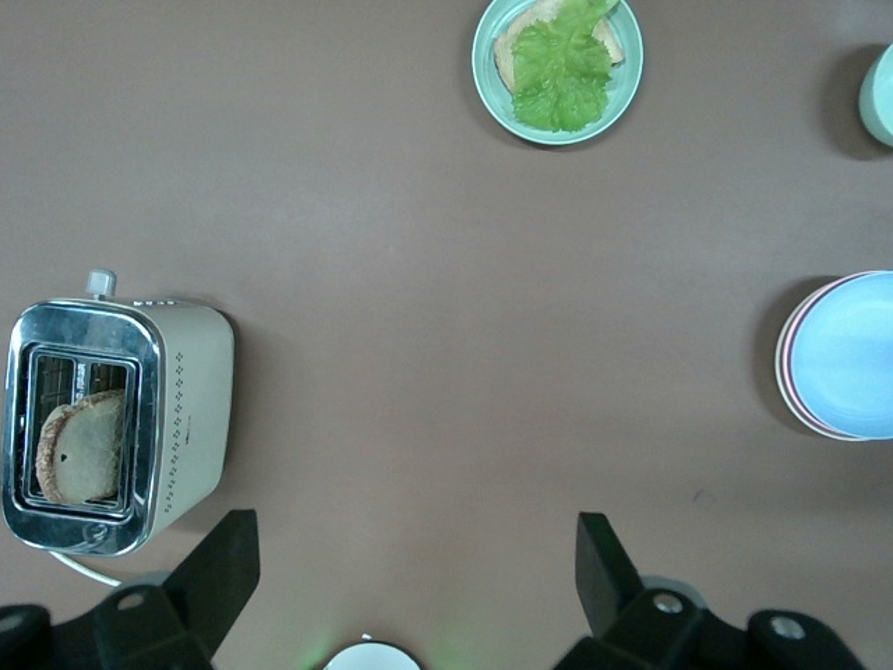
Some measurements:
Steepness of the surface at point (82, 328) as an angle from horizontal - 1°
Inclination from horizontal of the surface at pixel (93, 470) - 69°
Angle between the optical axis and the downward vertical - 4°
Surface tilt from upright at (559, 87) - 77°
